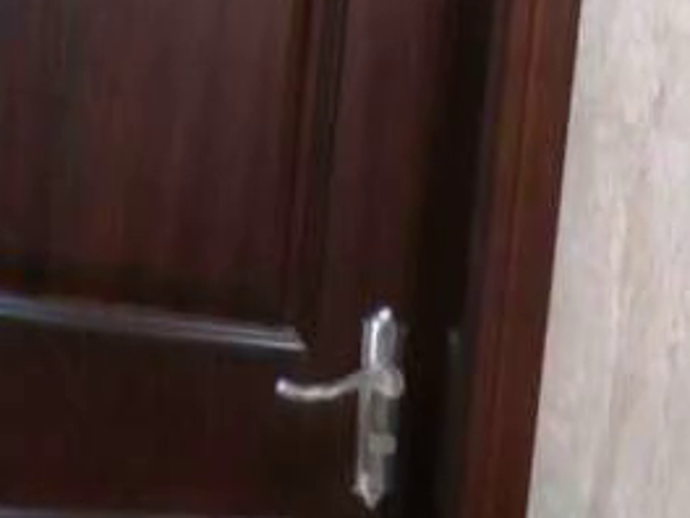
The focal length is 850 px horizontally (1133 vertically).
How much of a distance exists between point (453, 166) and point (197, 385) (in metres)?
0.288

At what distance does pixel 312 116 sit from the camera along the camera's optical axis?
84.5 centimetres

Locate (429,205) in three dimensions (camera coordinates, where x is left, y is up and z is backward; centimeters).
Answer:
(-8.7, 4.1, -86.0)

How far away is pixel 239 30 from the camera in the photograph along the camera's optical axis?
83.7 cm

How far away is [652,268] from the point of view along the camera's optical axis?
2.619ft

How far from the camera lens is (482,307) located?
0.763m

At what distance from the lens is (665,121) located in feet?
2.616

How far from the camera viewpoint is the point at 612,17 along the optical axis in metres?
0.788

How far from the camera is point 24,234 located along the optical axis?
32.18 inches

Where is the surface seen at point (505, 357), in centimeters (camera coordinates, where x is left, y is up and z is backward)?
(-14.5, -6.5, -75.6)

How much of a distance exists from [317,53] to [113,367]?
0.285 m

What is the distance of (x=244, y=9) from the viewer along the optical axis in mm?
836

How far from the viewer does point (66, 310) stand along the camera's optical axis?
81.9 cm

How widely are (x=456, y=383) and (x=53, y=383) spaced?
1.163ft

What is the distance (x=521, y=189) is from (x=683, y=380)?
231 mm

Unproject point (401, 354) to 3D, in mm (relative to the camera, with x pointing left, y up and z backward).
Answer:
(-58, -70, -856)

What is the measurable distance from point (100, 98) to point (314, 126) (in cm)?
18.5

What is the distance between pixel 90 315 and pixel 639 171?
0.514 meters
